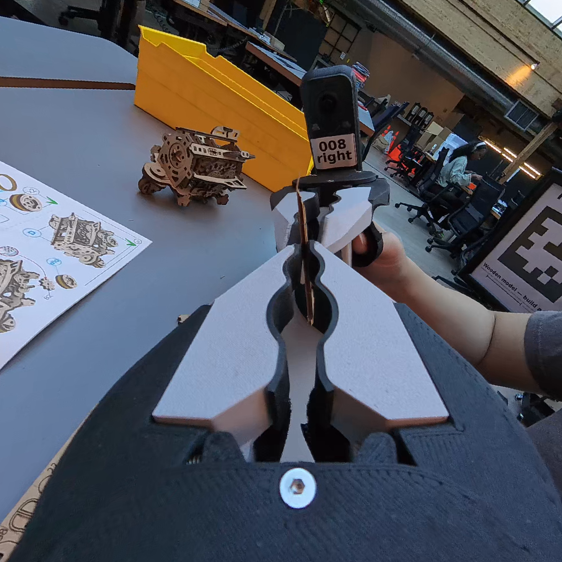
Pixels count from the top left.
<question>Please compare the surface at <557, 308> and the surface at <240, 347> and say which is nearer to the camera.</question>
<answer>the surface at <240, 347></answer>
<question>Of the surface at <100, 130> and the surface at <1, 353>, which sits deeper in the scene?</question>
<answer>the surface at <100, 130></answer>
<question>Work out how far the surface at <219, 353> is from the camera's viewpoint.</question>
<answer>82 mm</answer>
<question>Along the viewing direction, how far away is the surface at <91, 112>?</question>
<answer>407 mm</answer>
<question>Estimate the real-world distance between the surface at <557, 308> and the surface at <91, 112>.</question>
<answer>878 mm</answer>
